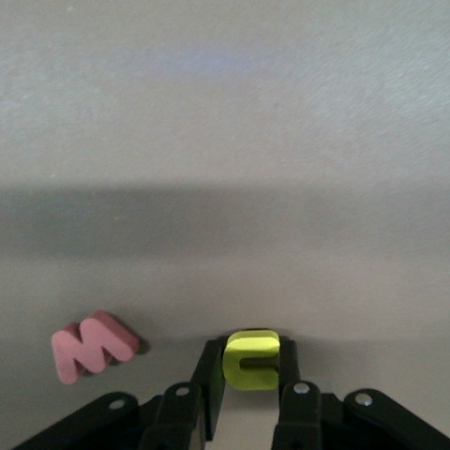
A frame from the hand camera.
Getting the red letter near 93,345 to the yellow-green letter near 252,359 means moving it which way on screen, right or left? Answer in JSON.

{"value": "right"}

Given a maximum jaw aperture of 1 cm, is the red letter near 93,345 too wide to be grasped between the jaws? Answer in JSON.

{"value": true}

